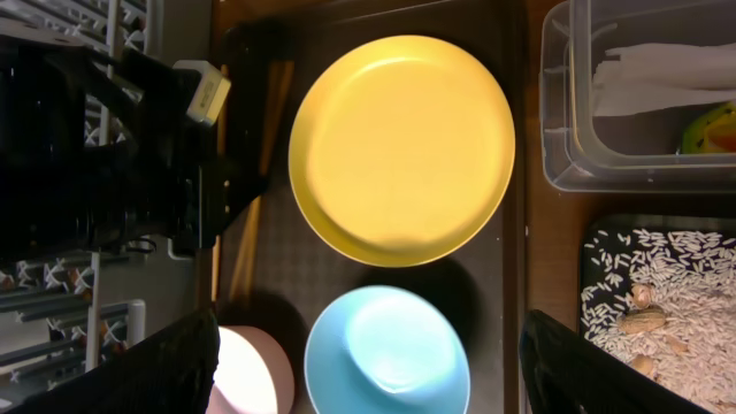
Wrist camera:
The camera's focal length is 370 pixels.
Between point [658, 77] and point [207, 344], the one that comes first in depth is point [207, 344].
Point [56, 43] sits 17.8cm from the camera.
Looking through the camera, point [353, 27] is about 33.4cm away.
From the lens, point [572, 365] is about 7.1cm away.
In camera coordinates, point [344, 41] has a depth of 33.7cm.
